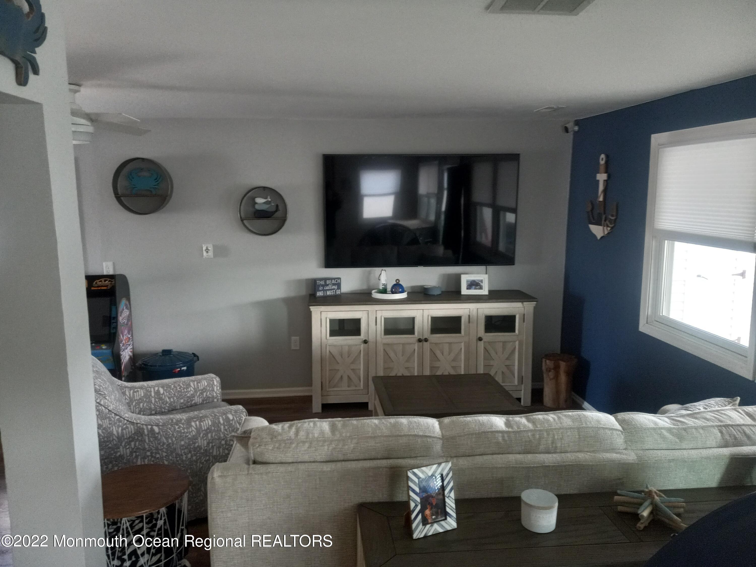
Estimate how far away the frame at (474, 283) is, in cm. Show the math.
Opposite edges: (460, 284), (488, 284)
Real size ≈ 23.8 cm
Size in the image = 488 − 460 = 28 px
Focal length ≈ 590 px
Depth = focal length × real size / size in the image = 590 × 23.8 / 28 = 501.5 cm
